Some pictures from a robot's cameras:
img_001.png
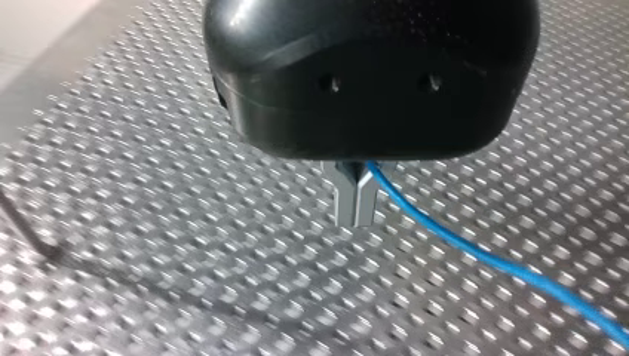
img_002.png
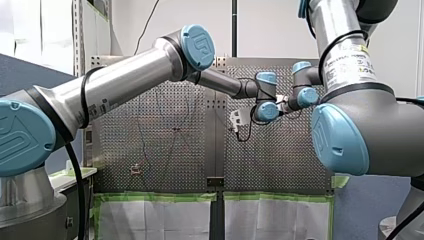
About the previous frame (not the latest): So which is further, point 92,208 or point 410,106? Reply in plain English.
Of point 92,208 and point 410,106, the one sitting further away is point 92,208.
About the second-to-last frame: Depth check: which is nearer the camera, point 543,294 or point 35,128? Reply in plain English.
Depth-wise, of point 543,294 and point 35,128, the nearer is point 543,294.
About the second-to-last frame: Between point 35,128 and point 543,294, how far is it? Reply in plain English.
From point 543,294 to point 35,128 it is 0.388m.
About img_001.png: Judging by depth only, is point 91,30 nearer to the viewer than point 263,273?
No.
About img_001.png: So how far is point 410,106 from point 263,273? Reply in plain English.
The segment joining point 410,106 and point 263,273 has a length of 0.214m.
